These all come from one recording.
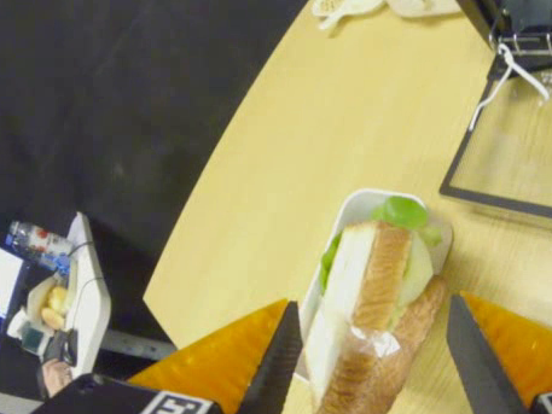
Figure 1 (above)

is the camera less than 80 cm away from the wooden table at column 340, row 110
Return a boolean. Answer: true
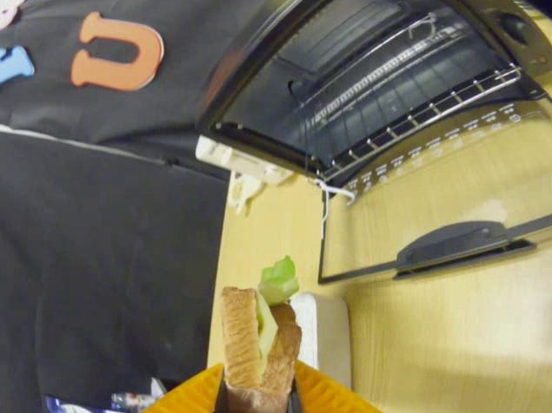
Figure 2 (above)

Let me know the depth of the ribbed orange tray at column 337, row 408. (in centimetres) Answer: approx. 8 cm
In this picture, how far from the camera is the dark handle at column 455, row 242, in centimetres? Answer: approx. 20 cm
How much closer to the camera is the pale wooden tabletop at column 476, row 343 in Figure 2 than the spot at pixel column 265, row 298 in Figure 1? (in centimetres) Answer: 25 cm
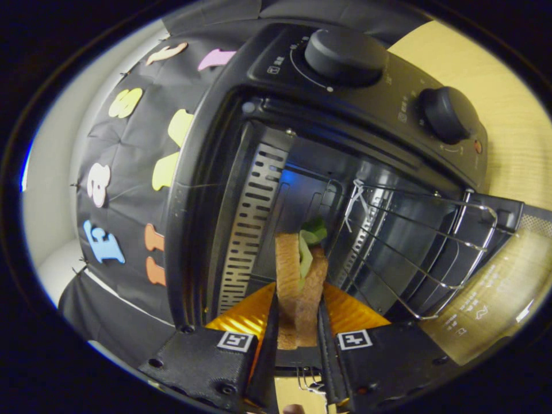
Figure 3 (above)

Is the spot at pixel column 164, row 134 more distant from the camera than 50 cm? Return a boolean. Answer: true
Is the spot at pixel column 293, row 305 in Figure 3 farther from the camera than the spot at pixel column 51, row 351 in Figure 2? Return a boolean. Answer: false
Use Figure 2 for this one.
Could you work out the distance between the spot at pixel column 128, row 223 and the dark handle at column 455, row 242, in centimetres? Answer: approx. 92 cm
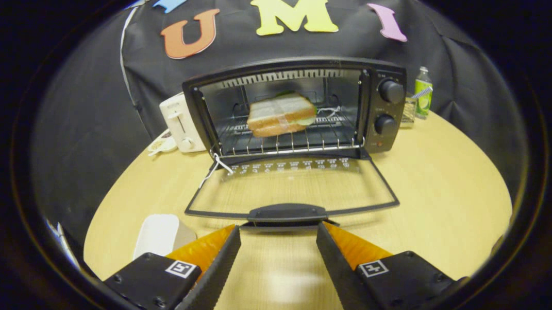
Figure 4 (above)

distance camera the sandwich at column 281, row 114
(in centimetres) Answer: approx. 24 cm
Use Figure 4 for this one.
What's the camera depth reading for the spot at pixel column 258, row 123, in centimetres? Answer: approx. 24 cm
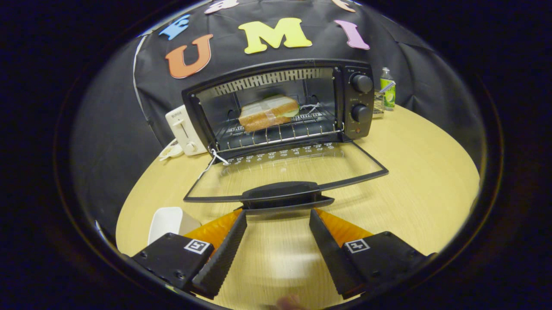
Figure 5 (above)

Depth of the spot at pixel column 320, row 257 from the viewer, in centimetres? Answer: approx. 11 cm
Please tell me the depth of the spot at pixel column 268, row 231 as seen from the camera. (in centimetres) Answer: approx. 16 cm
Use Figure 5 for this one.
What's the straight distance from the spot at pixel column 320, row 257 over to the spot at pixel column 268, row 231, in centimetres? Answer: approx. 8 cm
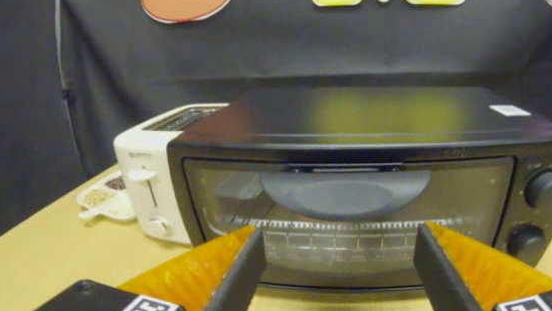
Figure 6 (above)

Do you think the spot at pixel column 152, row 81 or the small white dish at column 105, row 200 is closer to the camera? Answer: the small white dish at column 105, row 200
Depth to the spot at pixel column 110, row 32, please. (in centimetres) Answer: approx. 76 cm
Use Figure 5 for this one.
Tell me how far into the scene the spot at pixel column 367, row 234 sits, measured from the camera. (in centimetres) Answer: approx. 8 cm
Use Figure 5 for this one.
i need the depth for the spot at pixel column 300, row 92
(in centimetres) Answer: approx. 37 cm
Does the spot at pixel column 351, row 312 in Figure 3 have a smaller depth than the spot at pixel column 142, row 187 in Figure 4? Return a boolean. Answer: true
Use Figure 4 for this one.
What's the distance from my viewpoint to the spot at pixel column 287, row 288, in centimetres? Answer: approx. 12 cm
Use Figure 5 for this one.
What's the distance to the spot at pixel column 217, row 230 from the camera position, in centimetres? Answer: approx. 10 cm
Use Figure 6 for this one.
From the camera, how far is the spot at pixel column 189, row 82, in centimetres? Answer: approx. 76 cm
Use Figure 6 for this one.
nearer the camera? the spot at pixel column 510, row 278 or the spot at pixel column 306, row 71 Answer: the spot at pixel column 510, row 278
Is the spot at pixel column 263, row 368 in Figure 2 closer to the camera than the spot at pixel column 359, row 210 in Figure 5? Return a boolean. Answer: true
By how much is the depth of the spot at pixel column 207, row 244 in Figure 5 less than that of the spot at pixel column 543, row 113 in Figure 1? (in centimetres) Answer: 18 cm
